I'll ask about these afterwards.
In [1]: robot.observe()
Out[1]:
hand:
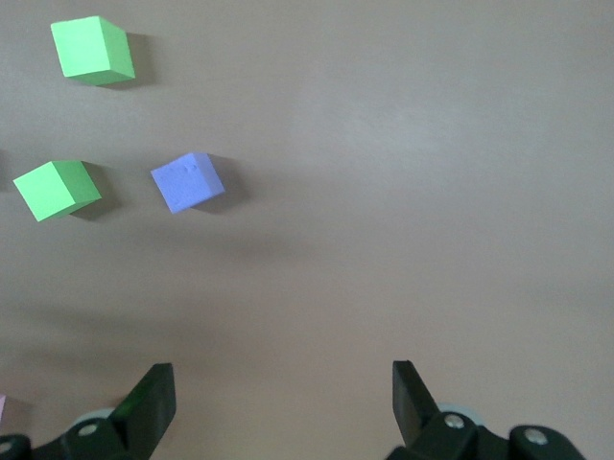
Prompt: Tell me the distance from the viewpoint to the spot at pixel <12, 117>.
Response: It's roughly 52.2 centimetres from the lens.

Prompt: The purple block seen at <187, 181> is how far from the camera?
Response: I'd say 46.4 centimetres.

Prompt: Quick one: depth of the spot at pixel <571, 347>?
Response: The spot at pixel <571, 347> sits about 55.1 centimetres away.

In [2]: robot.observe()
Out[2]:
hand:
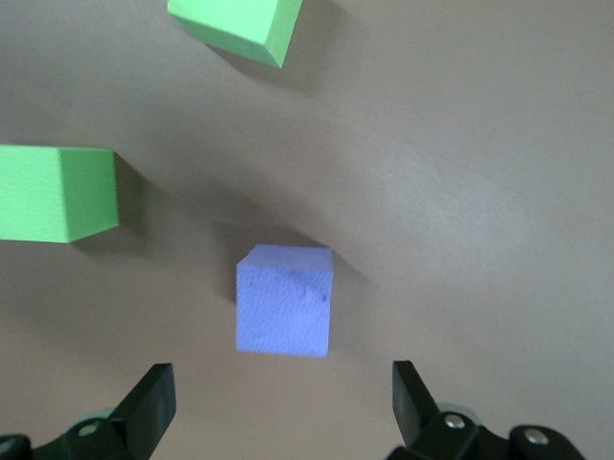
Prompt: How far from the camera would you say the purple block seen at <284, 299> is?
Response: Maybe 22.7 centimetres.

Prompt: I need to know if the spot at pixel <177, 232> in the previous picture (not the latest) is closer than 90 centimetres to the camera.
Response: yes

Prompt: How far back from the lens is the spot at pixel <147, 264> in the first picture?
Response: Somewhere near 55.9 centimetres.

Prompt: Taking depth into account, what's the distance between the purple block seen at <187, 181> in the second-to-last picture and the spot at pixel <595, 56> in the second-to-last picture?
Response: Best guess: 53.7 centimetres.

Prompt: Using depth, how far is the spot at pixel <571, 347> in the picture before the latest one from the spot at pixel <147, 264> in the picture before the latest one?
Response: That's roughly 64.9 centimetres.

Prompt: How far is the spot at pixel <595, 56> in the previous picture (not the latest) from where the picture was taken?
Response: Estimated at 46.5 centimetres.

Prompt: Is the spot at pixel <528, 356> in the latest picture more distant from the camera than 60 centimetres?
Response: no

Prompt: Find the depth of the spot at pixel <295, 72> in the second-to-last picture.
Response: It's about 48.8 centimetres away.

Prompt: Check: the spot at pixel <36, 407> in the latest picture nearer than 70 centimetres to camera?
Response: yes

